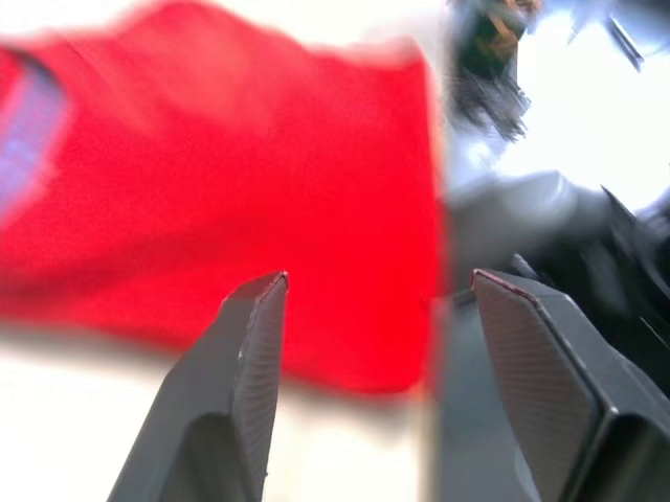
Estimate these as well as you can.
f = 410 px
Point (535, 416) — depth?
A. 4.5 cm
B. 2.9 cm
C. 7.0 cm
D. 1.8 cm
C
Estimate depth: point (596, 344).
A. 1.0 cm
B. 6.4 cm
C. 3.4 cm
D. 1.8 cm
B
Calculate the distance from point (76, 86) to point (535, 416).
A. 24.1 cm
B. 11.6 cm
A
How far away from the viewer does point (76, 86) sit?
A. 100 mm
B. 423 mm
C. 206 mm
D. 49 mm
C
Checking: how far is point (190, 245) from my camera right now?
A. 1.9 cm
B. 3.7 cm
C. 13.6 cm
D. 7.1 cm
C
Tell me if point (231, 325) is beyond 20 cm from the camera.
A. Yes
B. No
B
